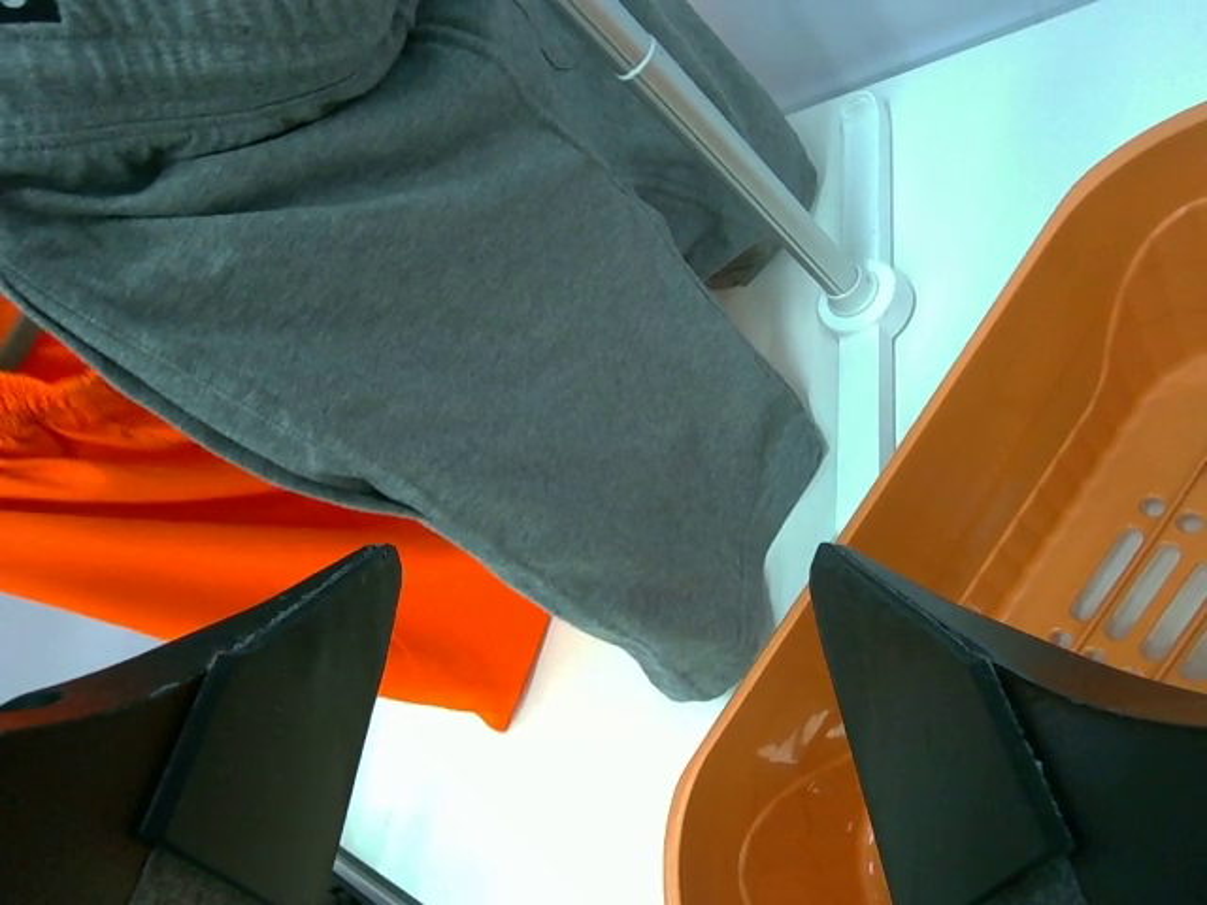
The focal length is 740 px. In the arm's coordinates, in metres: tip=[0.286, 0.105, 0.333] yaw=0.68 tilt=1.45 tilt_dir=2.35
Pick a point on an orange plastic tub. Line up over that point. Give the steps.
Orange plastic tub: at (1041, 498)
Where the gripper would land: (1020, 754)
Gap right in the picture ≈ 0.050 m
Gap up in the picture ≈ 0.105 m
Picture right, in the arm's axes = (cos(yaw), sin(yaw)) = (cos(0.68), sin(0.68)) = (0.778, 0.629)
Picture up, in the arm's axes = (-sin(yaw), cos(yaw)) = (-0.629, 0.778)
Move = gap right × picture right + gap up × picture up = 0.050 × (0.778, 0.629) + 0.105 × (-0.629, 0.778) = (-0.027, 0.113) m
Goal = tip + move = (0.286, 0.105) + (-0.027, 0.113) = (0.259, 0.218) m
Length of the move = √((-0.027)² + 0.113²) = 0.116 m
Lined up before the move (within 0.02 m)? 0.116 ≥ 0.02, so no
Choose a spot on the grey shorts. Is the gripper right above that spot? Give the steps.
Grey shorts: at (412, 293)
Where the gripper would land: (1020, 754)
Gap right in the picture ≈ -0.126 m
Gap up in the picture ≈ 0.165 m
Picture right, in the arm's axes = (cos(yaw), sin(yaw)) = (cos(0.68), sin(0.68)) = (0.778, 0.629)
Picture up, in the arm's axes = (-sin(yaw), cos(yaw)) = (-0.629, 0.778)
Move = gap right × picture right + gap up × picture up = -0.126 × (0.778, 0.629) + 0.165 × (-0.629, 0.778) = (-0.202, 0.049) m
Goal = tip + move = (0.286, 0.105) + (-0.202, 0.049) = (0.084, 0.154) m
Length of the move = √((-0.202)² + 0.049²) = 0.208 m
Lined up (within 0.02 m)? 0.208 ≥ 0.02, so no
